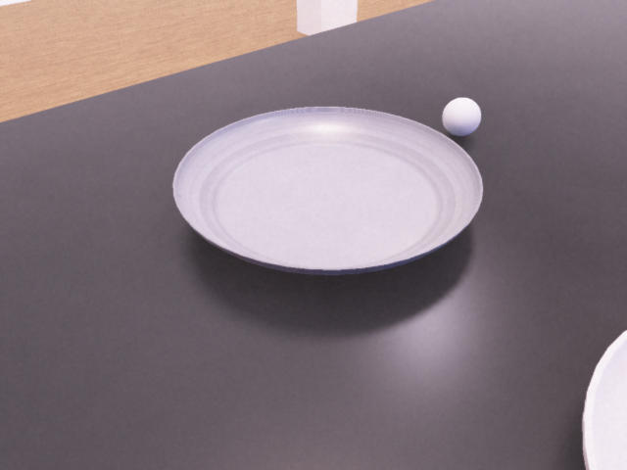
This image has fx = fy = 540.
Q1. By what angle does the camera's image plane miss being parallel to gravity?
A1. 37 deg

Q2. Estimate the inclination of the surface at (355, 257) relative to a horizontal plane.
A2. 0 deg

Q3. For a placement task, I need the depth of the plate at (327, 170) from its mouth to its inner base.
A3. 2.0 cm

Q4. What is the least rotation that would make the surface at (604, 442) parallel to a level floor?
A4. 32 deg

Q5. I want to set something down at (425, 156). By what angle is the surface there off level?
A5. 32 deg

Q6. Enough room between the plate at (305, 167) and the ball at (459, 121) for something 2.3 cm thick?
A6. yes

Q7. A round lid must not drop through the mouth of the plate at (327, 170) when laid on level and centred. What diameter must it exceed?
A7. 18.8 cm

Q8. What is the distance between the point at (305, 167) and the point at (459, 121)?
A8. 12.6 cm

